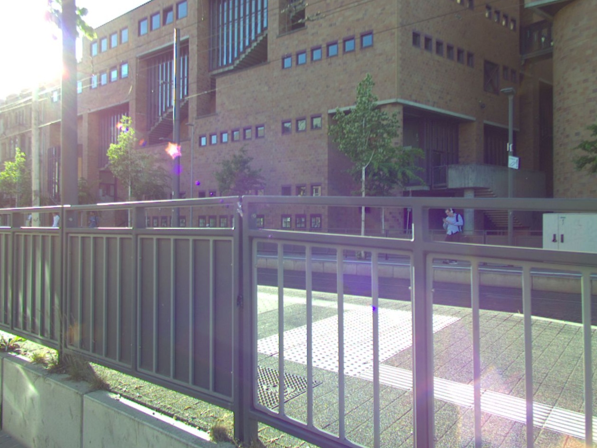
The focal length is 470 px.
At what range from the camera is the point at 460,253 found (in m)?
14.1

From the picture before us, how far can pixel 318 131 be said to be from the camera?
31156 millimetres

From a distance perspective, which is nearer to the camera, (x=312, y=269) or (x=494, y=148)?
(x=312, y=269)

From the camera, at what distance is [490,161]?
3770cm

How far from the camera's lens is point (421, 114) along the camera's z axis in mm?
31627

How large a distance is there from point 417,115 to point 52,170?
38.7 m

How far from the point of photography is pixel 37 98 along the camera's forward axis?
5.38 m

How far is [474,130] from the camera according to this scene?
34.0 metres

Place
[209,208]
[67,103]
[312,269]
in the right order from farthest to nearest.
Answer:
[209,208] → [312,269] → [67,103]

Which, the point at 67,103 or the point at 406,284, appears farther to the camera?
the point at 406,284

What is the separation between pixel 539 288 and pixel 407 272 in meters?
2.74

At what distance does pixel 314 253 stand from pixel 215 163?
21.8m

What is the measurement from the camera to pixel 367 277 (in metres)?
12.3

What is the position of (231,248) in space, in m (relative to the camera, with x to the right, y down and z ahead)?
(-2.75, 0.96, 18.99)

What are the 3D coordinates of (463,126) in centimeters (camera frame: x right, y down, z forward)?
(1134, -663, 3453)

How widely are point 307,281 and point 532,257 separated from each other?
6180mm

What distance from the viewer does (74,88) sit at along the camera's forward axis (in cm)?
297

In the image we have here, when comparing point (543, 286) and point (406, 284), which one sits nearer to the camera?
point (543, 286)

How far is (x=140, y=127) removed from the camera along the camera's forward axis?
141 feet

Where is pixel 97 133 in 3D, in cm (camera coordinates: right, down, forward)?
(-2149, -936, 4844)

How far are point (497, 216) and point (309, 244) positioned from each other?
21823mm

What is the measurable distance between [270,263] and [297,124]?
1973cm

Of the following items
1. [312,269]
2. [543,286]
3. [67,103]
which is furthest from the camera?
[312,269]
